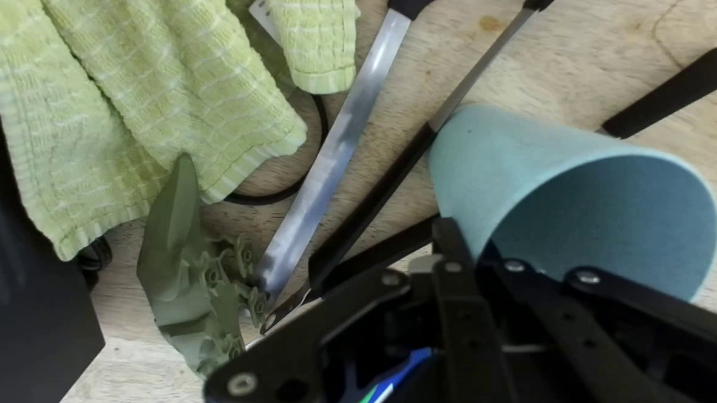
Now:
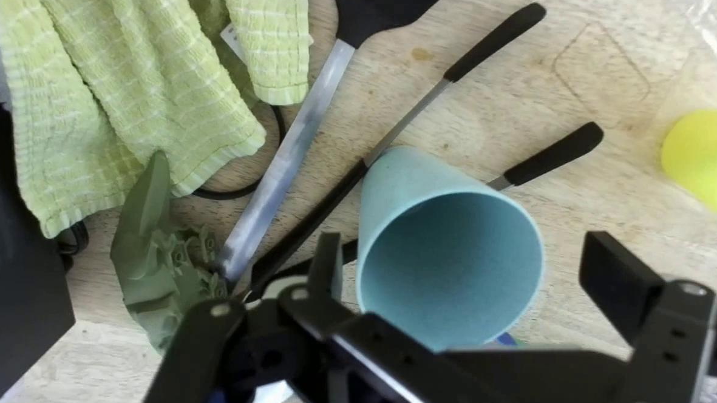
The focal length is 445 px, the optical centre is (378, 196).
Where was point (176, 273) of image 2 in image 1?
[211, 295]
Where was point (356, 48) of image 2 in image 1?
[412, 19]
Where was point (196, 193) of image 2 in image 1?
[228, 199]
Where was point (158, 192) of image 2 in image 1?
[185, 201]
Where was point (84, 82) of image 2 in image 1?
[89, 77]
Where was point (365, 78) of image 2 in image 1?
[422, 56]
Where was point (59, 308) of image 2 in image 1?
[86, 333]
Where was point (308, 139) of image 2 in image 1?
[355, 132]
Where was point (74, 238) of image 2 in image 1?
[96, 254]
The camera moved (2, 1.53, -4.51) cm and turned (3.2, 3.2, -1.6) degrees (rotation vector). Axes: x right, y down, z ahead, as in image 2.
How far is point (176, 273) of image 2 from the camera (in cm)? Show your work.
Same point in image 1: (211, 295)
Lens distortion: small
Corrected for the turn = (211, 295) rotated by (-3.2, -3.2, 1.6) degrees = (176, 319)
Shift in y = 319 - 273 = 46 px
Pixels from centre = 319 - 196 = 123 px
Depth = (focal length * move down - pixels from centre * move ahead) / shift = (445 * 1.53 - 123 * (-4.51)) / 46 = (680.85 - (-554.73)) / 46 = 1235.58 / 46 = 26.9 cm
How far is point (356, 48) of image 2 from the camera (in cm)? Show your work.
Same point in image 1: (412, 19)
Lens distortion: small
Corrected for the turn = (412, 19) rotated by (-3.2, -3.2, 1.6) degrees = (391, 48)
Shift in x = 391 - 356 = 35 px
Pixels from centre = 391 - 378 = 13 px
Depth = (focal length * move right - pixels from centre * move ahead) / shift = (445 * 2 - 13 * (-4.51)) / 35 = (890 - (-58.63)) / 35 = 948.63 / 35 = 27.1 cm
